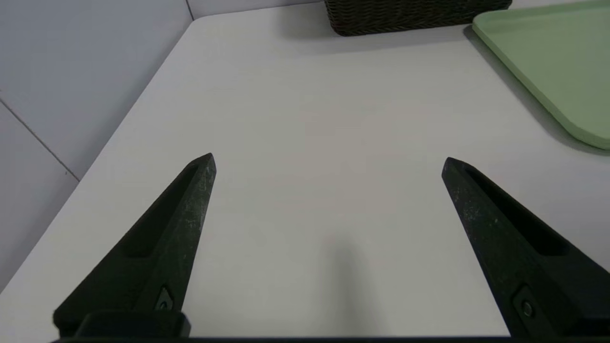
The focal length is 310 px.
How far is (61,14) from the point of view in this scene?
29.3 cm

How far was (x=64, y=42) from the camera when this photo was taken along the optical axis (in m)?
0.296

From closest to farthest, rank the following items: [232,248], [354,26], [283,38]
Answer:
[232,248]
[354,26]
[283,38]

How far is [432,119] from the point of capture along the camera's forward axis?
0.287 meters

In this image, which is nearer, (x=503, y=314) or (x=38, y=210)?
(x=503, y=314)

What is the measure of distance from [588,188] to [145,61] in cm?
50.5

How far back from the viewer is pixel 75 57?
0.308m

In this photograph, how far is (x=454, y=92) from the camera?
12.25 inches

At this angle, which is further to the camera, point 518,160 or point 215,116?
point 215,116

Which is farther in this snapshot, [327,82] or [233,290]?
[327,82]

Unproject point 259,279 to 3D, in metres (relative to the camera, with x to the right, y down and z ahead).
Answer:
(-0.029, 0.068, 0.198)

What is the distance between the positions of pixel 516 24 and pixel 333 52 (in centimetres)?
23.7

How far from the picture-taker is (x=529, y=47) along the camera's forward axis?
34.7 cm

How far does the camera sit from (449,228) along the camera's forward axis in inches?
8.11

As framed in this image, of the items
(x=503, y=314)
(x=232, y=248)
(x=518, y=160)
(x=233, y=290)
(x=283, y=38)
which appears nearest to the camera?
(x=503, y=314)

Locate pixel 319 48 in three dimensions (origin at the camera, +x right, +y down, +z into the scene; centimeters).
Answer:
(2.1, -17.3, 42.3)

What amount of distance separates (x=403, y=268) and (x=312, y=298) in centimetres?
6.0

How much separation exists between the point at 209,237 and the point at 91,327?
17.4 centimetres

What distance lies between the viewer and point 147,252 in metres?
0.075

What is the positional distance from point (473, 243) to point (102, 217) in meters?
0.272

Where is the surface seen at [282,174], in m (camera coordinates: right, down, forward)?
(-0.018, 0.001, 0.263)

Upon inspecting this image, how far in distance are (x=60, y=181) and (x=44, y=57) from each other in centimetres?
11.2

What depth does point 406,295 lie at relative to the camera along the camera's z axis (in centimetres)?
18.0
